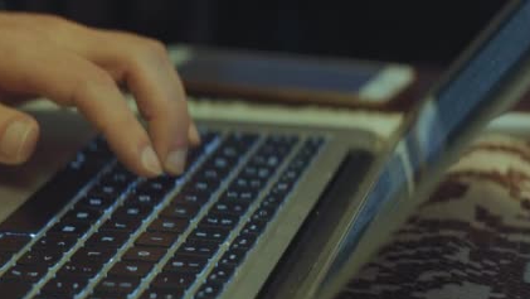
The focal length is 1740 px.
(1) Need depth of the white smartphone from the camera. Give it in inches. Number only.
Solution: 36.8
